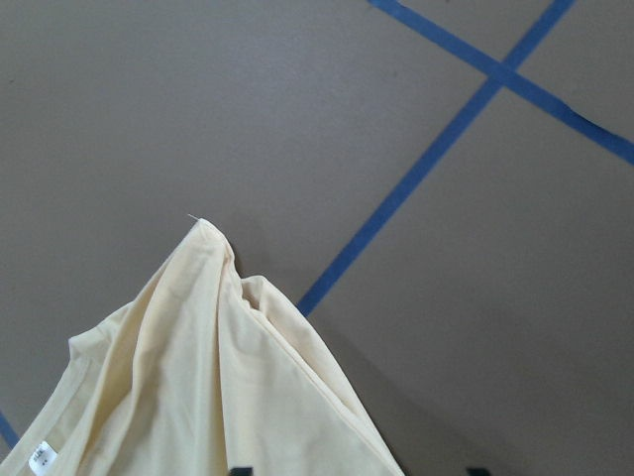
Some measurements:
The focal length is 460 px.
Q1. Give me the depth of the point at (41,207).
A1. 353 millimetres.

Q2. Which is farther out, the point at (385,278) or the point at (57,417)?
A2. The more distant is the point at (57,417).

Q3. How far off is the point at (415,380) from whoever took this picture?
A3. Estimated at 255 millimetres.

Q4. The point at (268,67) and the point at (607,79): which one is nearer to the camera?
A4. the point at (607,79)

